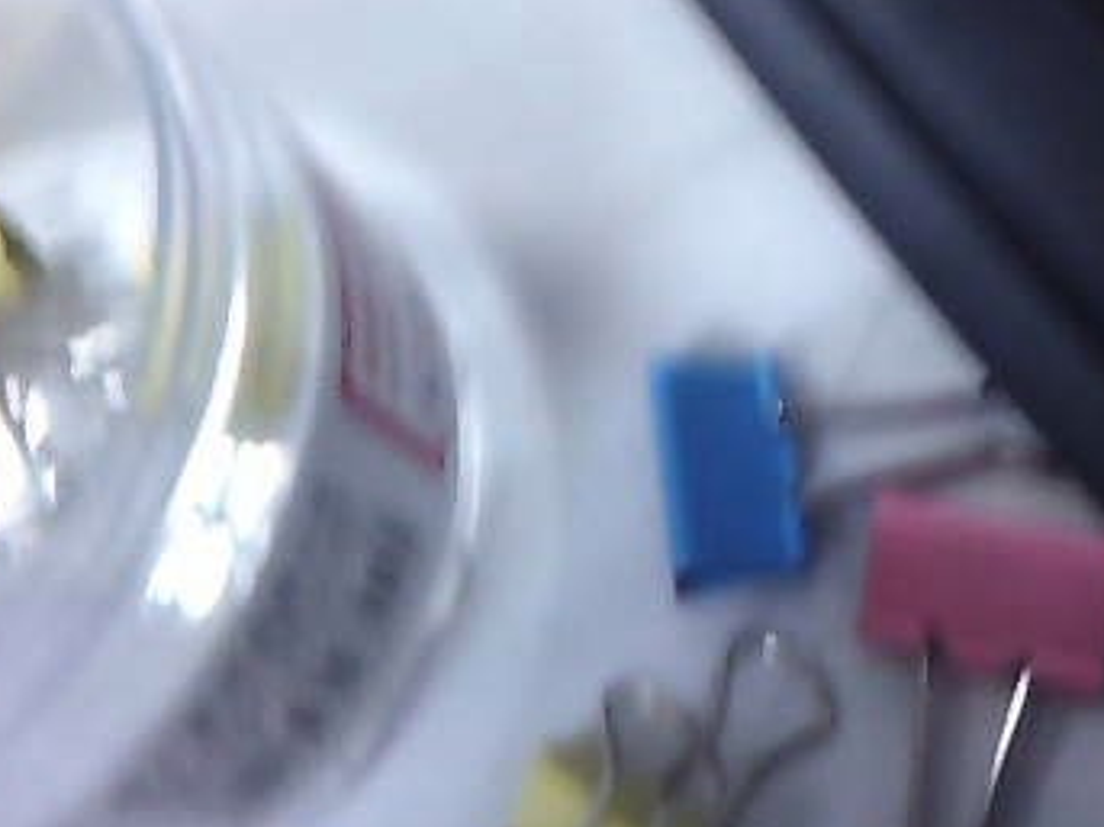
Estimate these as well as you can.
depth from camera for the pink clip near (1009, 593)
Round it. Tell me briefly.
Seen from the camera, the pink clip near (1009, 593) lies at a depth of 6 in.

Is the blue clip near (722, 407) more than 1.1 in in width? Yes or no?
No

Can you tell how far the blue clip near (722, 407) is from the camera? Round it. Tell me briefly.
The blue clip near (722, 407) appears at a camera distance of 6 in.

